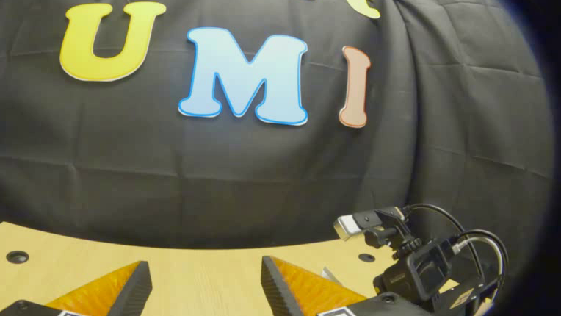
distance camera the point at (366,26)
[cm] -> 93.3 centimeters.
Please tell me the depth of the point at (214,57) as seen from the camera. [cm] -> 64.7 centimeters.
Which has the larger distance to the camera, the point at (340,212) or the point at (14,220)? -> The point at (340,212).
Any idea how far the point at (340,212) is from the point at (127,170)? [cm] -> 82.1 centimeters.
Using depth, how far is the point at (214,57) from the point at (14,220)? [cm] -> 98.1 centimeters.
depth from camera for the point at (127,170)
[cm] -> 57.7 centimeters.
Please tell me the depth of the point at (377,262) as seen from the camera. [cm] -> 63.5 centimeters.
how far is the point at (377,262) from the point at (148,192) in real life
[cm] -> 76.0 centimeters.
